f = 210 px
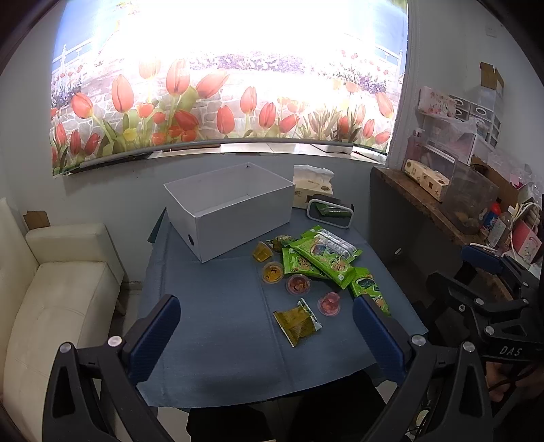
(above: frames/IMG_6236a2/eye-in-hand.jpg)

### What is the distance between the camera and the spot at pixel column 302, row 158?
770 mm.

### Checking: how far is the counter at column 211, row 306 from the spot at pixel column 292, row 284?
160 mm.

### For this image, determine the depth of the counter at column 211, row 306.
363 mm.

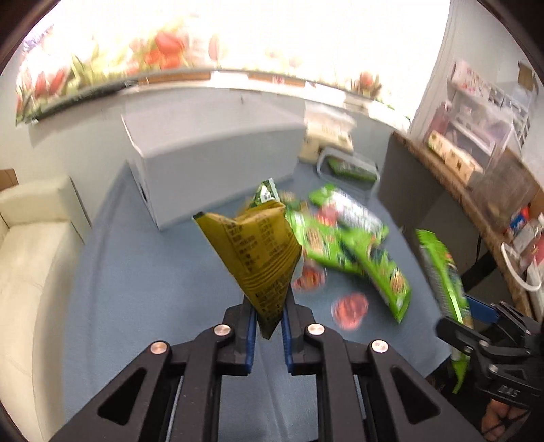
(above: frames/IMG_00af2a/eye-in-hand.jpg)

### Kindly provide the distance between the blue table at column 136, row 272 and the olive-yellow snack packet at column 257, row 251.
224 mm.

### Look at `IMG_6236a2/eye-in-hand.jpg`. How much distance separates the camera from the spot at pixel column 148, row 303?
346 mm.

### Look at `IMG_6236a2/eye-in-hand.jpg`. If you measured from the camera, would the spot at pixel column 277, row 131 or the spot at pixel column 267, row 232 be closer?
The spot at pixel column 267, row 232.

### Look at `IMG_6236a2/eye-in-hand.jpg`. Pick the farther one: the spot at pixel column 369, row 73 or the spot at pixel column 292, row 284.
The spot at pixel column 369, row 73.

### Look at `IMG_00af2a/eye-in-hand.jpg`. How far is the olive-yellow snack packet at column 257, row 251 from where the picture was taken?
77 mm.

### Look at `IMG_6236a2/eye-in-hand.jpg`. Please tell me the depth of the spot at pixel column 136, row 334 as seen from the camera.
69 mm.

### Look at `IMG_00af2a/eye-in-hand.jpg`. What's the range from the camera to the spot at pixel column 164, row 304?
208 mm.

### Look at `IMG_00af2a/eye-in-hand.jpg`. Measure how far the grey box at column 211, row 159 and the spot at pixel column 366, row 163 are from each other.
315 mm.

